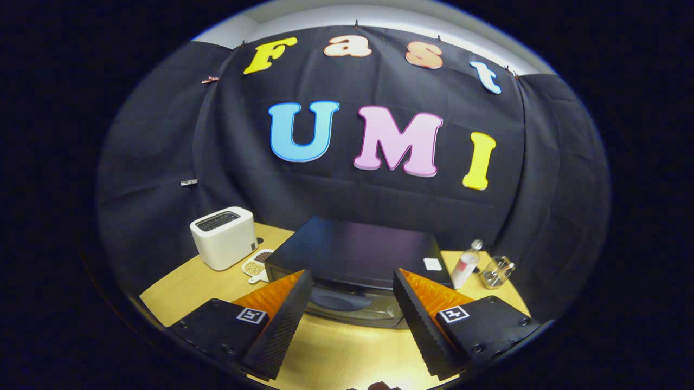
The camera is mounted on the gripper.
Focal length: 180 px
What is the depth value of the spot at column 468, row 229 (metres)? 0.813 m
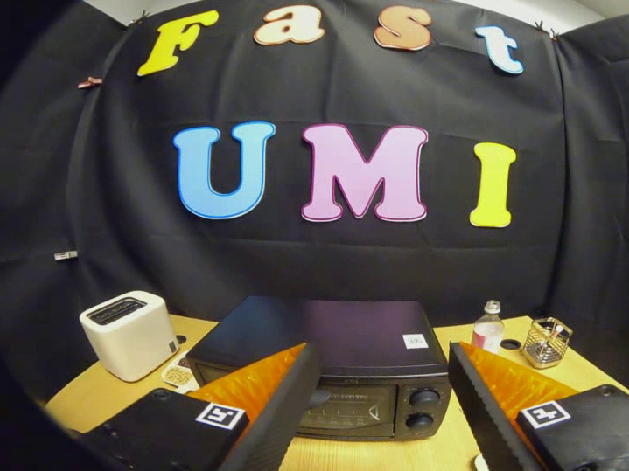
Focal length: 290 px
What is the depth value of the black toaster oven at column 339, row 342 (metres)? 0.339 m
